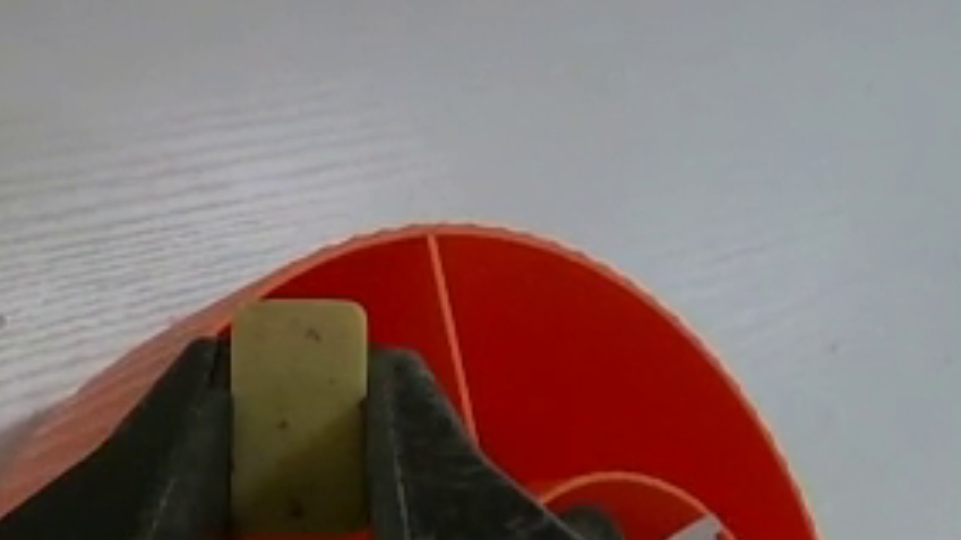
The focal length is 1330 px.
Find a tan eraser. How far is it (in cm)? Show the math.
Position in the image: (297, 429)
Opposite edges: (300, 300), (300, 534)
Apparent size = 534 - 300 = 234 px
Real size ~ 2.2 cm
Distance = focal length * real size / apparent size = 1330 * 2.2 / 234 = 12.5 cm
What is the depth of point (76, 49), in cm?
29.7
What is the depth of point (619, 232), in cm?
37.1
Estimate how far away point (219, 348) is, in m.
0.140
